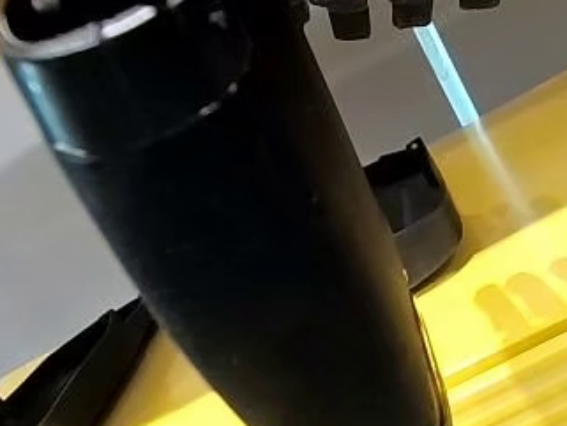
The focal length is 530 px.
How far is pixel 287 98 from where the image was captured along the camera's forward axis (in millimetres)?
56

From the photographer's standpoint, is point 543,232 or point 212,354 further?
point 543,232

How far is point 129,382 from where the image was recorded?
45.9cm

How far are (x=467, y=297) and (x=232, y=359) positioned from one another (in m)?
0.234

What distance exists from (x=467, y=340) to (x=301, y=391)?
7.79 inches

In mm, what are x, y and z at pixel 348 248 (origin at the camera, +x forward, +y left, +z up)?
(64, -8, -4)

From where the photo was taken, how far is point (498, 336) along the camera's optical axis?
0.235m

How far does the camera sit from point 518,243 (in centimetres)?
29.3

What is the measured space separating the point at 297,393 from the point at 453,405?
0.178 meters

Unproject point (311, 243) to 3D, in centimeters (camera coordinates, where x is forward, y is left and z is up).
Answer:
(6.1, -0.3, -0.3)

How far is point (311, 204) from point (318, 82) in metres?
0.015

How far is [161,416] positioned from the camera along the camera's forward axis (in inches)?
14.71

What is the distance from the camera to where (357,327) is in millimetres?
68

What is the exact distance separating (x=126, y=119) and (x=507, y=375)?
0.696 ft

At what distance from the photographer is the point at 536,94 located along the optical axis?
0.542 m

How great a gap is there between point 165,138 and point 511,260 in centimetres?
26.8

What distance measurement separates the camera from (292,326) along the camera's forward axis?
0.214 feet

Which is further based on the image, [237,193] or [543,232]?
[543,232]

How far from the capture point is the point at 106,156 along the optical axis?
0.056m

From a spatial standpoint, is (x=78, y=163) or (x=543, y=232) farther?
(x=543, y=232)

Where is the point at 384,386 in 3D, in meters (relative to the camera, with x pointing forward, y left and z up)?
(0.075, -0.014, -0.024)
